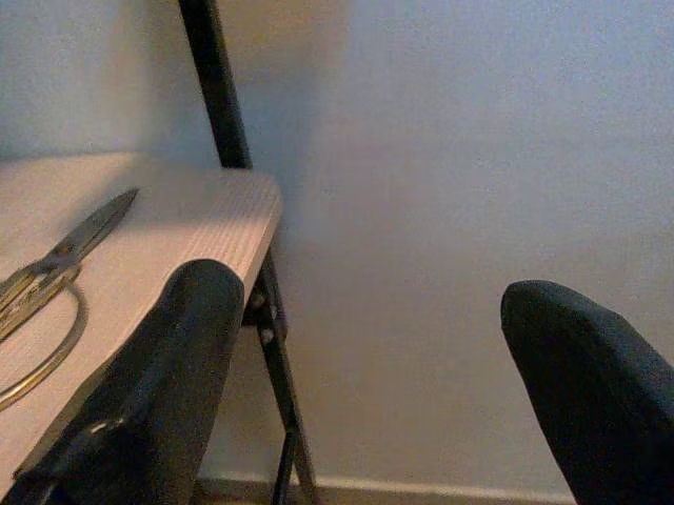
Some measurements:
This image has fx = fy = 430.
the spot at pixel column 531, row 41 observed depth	12.0 inches
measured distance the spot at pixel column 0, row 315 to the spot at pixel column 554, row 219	16.0 inches
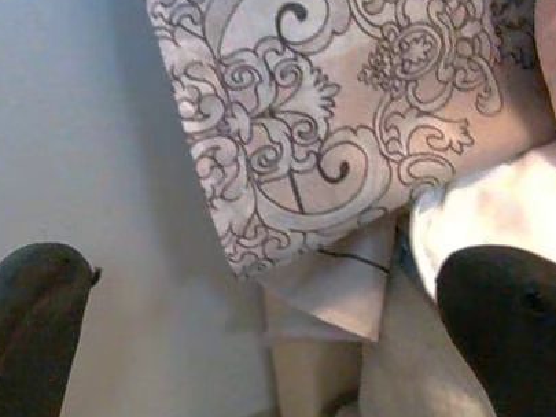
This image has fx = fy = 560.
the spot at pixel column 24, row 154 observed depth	19.7 inches
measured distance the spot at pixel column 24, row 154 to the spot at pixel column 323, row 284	11.9 inches
